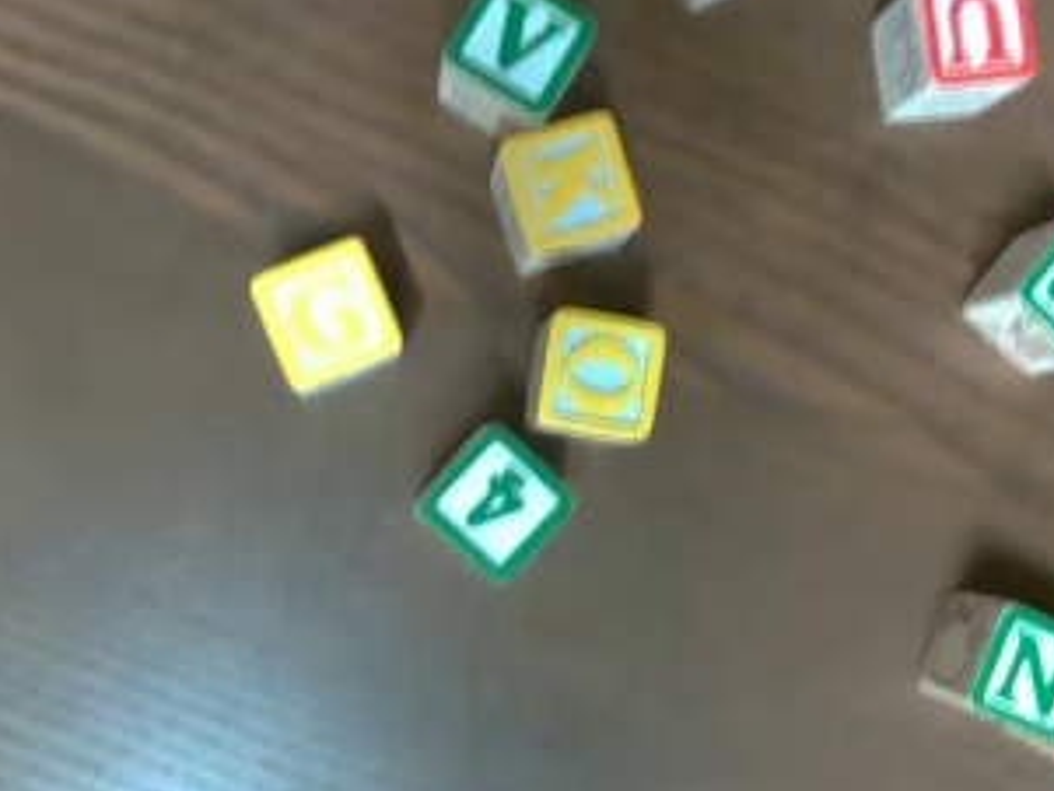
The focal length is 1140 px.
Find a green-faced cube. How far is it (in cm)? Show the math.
Position in the image: (498, 498)
Edge pixels: (453, 464), (546, 545)
Apparent size = √((546 − 453)² + (545 − 464)²) = 123 px
Actual size ≈ 3.1 cm
Distance from the camera = focal length × actual size / apparent size = 1140 × 3.1 / 123 = 28.7 cm
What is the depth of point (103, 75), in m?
0.305
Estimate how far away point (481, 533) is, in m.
0.287
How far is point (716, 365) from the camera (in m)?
0.323
